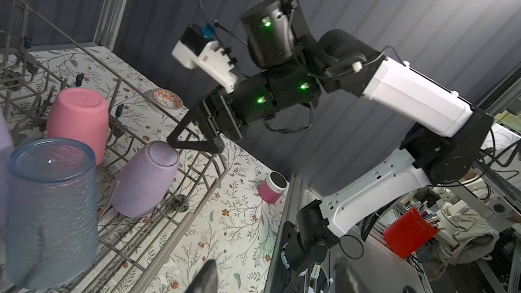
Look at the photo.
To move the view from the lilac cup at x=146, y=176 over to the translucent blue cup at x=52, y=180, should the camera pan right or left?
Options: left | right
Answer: left
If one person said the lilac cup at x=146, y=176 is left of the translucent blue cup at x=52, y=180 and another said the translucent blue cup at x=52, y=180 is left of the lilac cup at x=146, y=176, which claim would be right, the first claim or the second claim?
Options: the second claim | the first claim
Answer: the second claim
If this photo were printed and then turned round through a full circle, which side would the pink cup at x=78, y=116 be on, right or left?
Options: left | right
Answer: left
